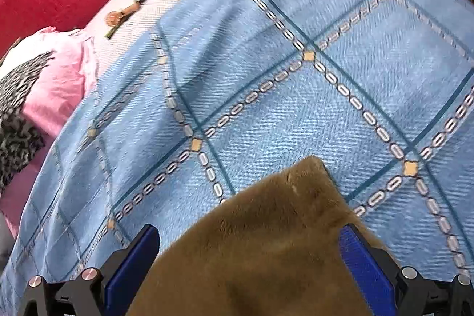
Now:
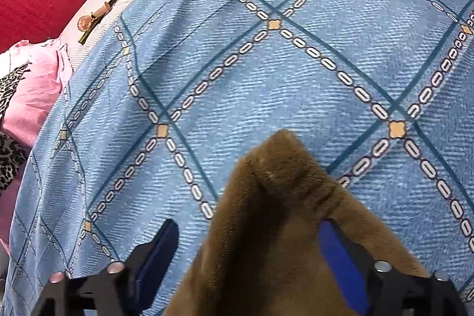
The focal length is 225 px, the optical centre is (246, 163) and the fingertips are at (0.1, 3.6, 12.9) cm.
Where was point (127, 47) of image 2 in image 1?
[164, 57]
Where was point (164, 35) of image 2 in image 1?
[203, 53]
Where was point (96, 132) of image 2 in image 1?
[127, 135]
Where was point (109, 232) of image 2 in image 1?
[133, 232]
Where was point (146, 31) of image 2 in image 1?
[184, 44]
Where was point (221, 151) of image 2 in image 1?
[252, 172]
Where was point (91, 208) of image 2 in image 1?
[117, 208]
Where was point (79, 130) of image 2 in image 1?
[108, 130]
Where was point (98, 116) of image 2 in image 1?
[131, 120]
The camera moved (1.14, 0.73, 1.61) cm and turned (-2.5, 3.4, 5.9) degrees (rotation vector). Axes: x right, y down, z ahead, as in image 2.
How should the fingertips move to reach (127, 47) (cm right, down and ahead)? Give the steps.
Same point in image 1: (164, 57)
Lens distortion: too large to triangulate
Depth ≈ 19.5 cm
Right of the camera ≈ -12.9 cm
Down from the camera ≈ -12.6 cm
Offset = (right, down, depth) − fingertips = (-12.9, -12.6, 19.5) − (0.1, 3.6, 12.9) = (-13.0, -16.2, 6.6) cm
Between the fingers? no
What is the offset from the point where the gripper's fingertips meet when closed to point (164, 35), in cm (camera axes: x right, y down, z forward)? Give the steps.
Same point in image 1: (203, 53)
Lens distortion: too large to triangulate
Depth ≈ 17.8 cm
Right of the camera ≈ -7.8 cm
Down from the camera ≈ -12.2 cm
Offset = (right, down, depth) − fingertips = (-7.8, -12.2, 17.8) − (0.1, 3.6, 12.9) = (-7.9, -15.8, 4.9) cm
Between the fingers? no
